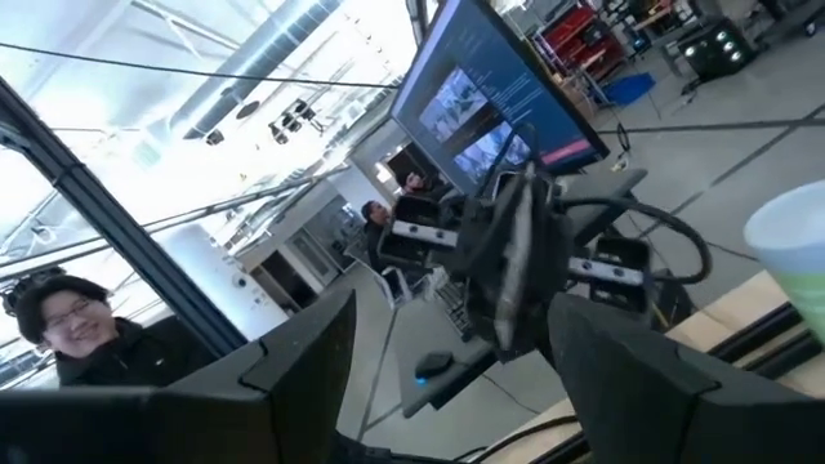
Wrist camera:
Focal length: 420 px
(1) In the direction the gripper is pointing, how far off is the packet located at (516,264)? A rough figure will do. Reply in plain English.
Solution: The approach depth from the fingertips to the packet located at (516,264) is about 137 mm.
(2) In which lateral direction, left or right, does the packet located at (516,264) sit relative to the gripper? Reply in plain English.
Solution: To reach the packet located at (516,264), the hand has to go right.
